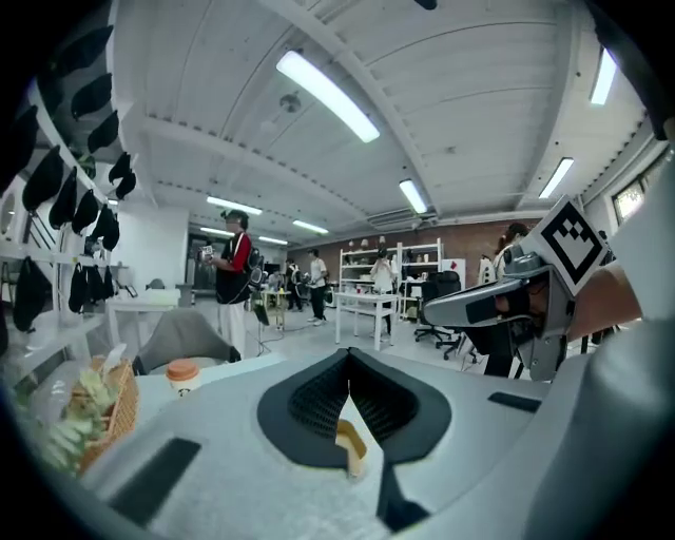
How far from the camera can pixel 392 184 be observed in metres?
2.77

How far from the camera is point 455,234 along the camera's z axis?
3.32m

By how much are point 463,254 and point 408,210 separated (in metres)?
1.67

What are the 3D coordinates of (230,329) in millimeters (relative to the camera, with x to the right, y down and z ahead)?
(-1077, 584, 1311)

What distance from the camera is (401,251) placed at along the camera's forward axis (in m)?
3.71

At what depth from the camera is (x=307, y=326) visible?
120.09 inches

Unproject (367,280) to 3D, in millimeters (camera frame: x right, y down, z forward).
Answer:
(710, 283, 4275)

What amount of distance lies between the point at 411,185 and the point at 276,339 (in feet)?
10.52

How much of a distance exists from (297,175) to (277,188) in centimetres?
69.8

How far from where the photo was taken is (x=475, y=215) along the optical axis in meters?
2.97

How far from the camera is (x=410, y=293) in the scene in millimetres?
3574

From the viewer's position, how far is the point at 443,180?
2400mm

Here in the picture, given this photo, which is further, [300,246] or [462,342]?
[300,246]

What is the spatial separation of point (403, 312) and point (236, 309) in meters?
3.42

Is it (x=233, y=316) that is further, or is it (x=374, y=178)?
(x=374, y=178)

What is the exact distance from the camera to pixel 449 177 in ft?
7.49

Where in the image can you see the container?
(352, 444)

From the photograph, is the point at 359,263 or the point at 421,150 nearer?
the point at 421,150
